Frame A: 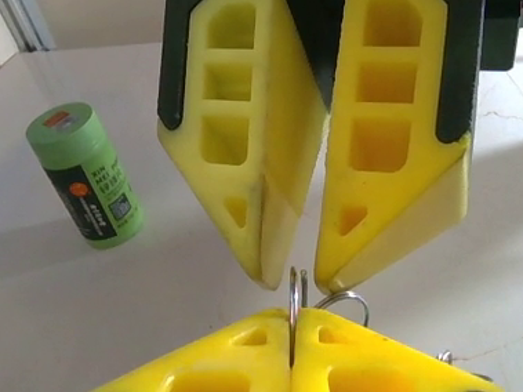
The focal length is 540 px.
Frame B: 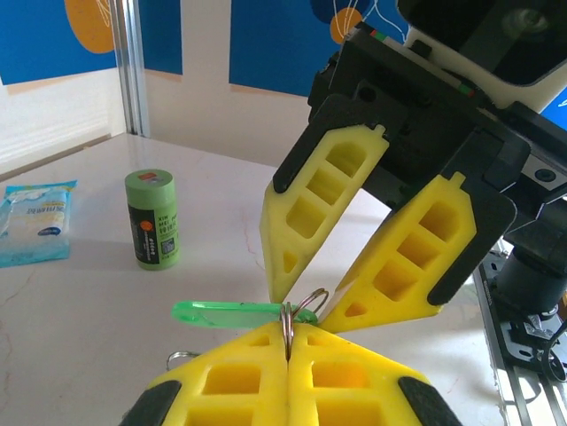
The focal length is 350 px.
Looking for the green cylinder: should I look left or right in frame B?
left
